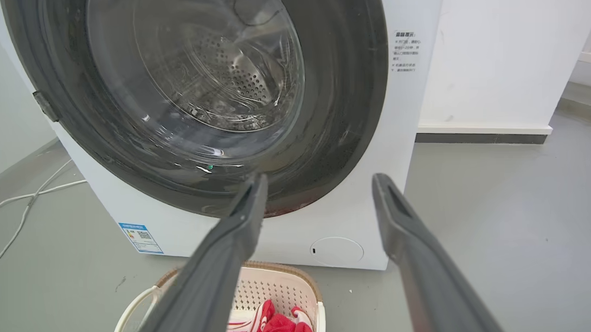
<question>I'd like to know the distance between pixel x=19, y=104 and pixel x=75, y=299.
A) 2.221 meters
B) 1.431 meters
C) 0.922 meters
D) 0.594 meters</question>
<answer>C) 0.922 meters</answer>
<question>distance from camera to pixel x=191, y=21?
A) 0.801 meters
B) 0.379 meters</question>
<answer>B) 0.379 meters</answer>
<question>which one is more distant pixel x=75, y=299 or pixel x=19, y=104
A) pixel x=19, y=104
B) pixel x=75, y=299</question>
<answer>A) pixel x=19, y=104</answer>
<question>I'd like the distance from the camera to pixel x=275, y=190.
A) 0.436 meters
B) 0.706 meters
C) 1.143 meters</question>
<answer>A) 0.436 meters</answer>
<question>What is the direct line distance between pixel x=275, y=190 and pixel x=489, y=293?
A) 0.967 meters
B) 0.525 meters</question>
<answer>B) 0.525 meters</answer>
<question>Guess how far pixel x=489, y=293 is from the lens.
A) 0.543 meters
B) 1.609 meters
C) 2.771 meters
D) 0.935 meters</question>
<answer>A) 0.543 meters</answer>
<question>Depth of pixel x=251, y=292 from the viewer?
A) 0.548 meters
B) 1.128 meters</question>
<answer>A) 0.548 meters</answer>
